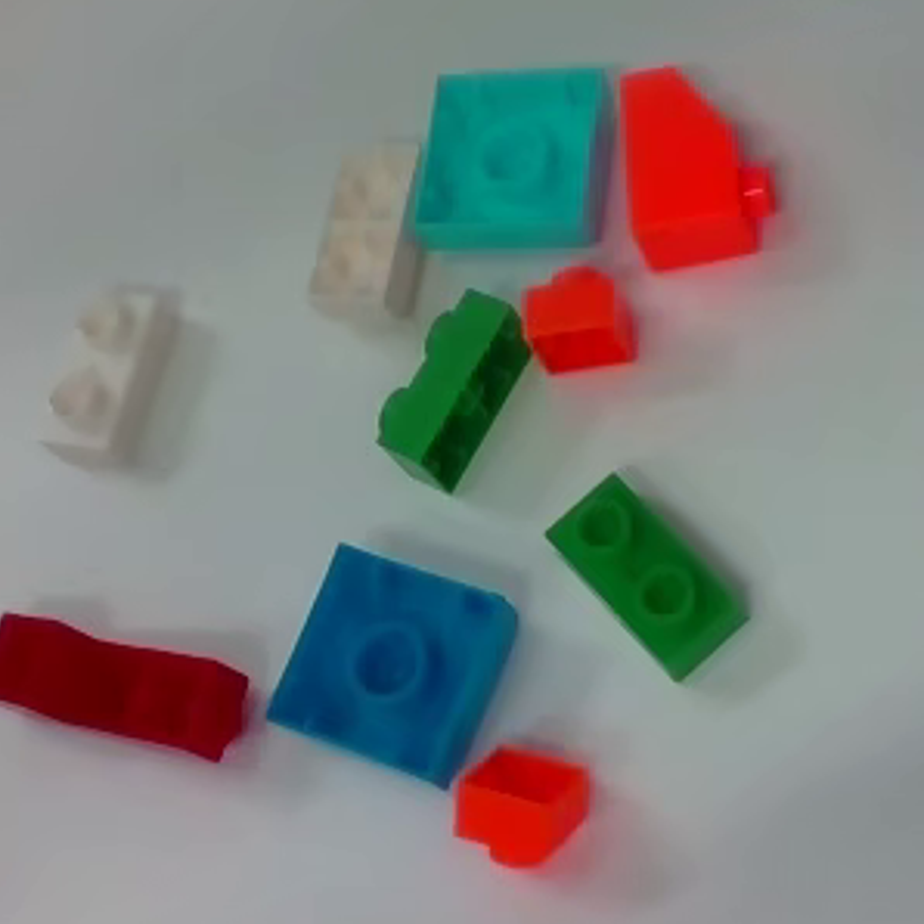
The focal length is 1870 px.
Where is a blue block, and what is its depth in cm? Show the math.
Position in the image: (395, 661)
Edge pixels: (305, 627), (496, 701)
Span in the image = √((496 − 305)² + (701 − 627)²) = 205 px
Actual span ≈ 3.4 cm
Depth = focal length × actual span ÷ span in the image = 1870 × 3.4 ÷ 205 = 31.0 cm
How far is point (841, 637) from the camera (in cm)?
28.9
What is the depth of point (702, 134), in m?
0.32
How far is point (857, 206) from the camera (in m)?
0.32
